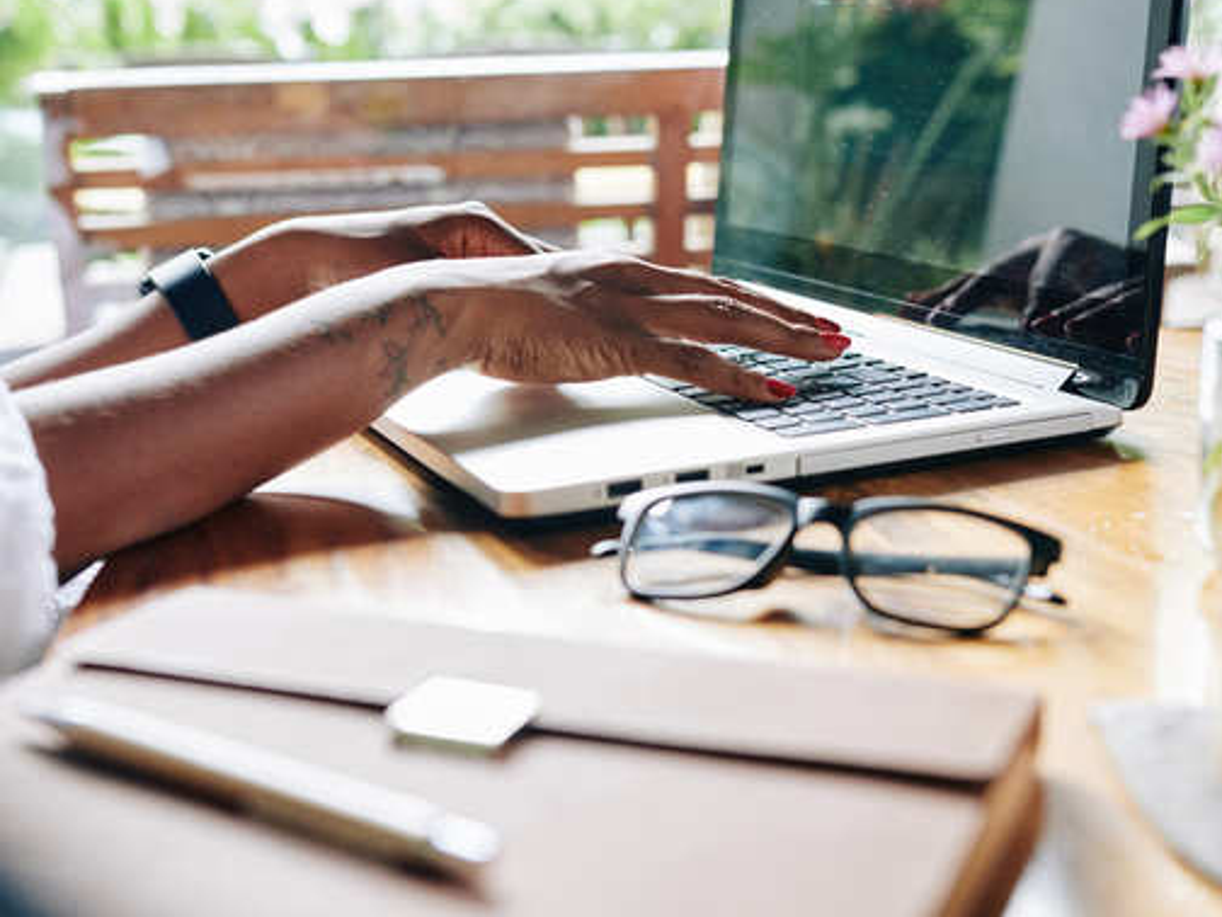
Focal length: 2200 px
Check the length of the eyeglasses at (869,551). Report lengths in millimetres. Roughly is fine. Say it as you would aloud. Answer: One hundred forty-eight millimetres
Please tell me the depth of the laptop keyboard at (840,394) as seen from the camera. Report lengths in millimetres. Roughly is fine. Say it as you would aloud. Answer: Eight hundred ninety-one millimetres
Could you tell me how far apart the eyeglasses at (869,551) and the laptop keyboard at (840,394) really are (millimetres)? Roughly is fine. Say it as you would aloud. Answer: One hundred eighty millimetres
